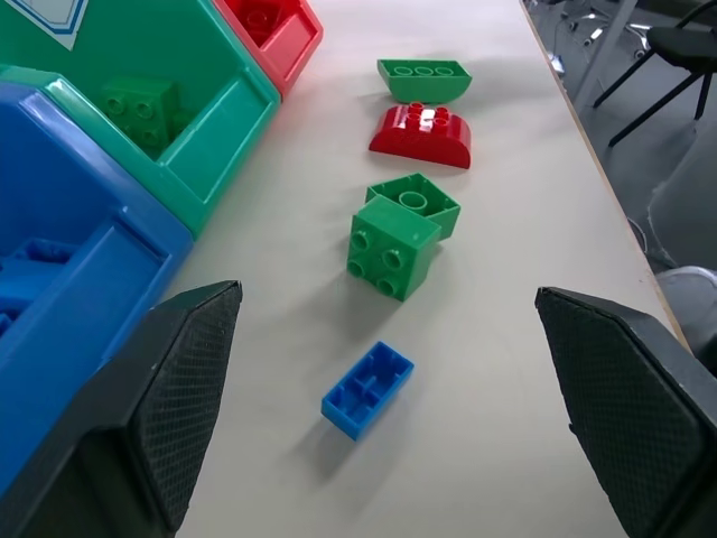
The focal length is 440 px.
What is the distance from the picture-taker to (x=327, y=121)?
29.5 cm

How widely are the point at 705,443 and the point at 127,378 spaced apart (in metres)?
0.078

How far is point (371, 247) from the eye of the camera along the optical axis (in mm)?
184

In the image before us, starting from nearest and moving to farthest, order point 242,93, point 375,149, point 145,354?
point 145,354
point 242,93
point 375,149

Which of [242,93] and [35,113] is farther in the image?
[242,93]

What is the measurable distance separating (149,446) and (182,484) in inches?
0.55

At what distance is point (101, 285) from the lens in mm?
129

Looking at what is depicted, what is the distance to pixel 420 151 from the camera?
0.268 meters

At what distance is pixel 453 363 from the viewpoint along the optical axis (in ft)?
0.564

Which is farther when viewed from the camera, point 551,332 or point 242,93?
point 242,93

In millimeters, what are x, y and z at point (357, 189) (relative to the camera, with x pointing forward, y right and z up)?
(245, 0, 45)

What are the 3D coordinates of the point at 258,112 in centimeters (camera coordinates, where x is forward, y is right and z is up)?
(22.6, -5.1, 8.1)

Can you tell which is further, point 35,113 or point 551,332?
point 35,113

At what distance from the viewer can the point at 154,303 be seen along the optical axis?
14.2cm

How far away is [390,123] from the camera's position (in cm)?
26.7

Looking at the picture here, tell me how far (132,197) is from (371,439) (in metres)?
0.112

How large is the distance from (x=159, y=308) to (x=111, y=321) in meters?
0.062

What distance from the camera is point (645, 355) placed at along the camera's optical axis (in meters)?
0.067

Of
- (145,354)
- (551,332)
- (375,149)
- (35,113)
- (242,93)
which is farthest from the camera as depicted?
(375,149)

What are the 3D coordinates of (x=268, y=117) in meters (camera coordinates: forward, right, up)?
(0.232, -0.047, 0.081)

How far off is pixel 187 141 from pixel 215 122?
0.077 feet

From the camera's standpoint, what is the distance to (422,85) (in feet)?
1.028

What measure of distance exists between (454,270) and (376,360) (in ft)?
0.238
